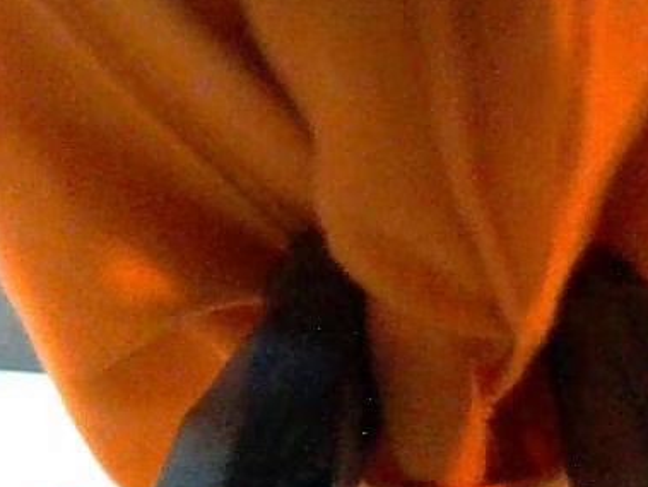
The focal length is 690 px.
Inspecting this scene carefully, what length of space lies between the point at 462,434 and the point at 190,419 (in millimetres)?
29

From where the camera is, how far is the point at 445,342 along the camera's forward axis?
2.62 inches

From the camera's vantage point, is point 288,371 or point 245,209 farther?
point 245,209

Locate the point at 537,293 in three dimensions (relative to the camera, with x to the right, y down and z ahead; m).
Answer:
(0.020, 0.005, 0.063)

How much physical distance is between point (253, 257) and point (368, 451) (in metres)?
0.028

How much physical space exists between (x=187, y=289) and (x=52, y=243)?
0.017 m

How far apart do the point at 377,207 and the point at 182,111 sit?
2.5cm

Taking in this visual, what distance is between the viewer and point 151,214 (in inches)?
3.36

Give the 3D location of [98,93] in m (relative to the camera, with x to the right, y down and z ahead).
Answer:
(-0.023, -0.016, 0.076)

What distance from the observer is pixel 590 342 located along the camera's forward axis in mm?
64

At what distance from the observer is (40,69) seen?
76mm

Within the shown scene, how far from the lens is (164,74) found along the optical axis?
7.0 cm

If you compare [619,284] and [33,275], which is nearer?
[619,284]

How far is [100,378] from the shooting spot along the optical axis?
0.339ft

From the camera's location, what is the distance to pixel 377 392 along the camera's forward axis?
0.241 ft

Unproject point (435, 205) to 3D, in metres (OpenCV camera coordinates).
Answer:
(0.010, -0.003, 0.059)

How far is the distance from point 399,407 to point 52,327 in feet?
0.164

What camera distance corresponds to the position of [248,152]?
2.92 inches

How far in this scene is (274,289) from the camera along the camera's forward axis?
0.239ft

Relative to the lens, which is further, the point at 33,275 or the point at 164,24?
the point at 33,275

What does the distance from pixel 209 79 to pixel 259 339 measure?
0.083 feet
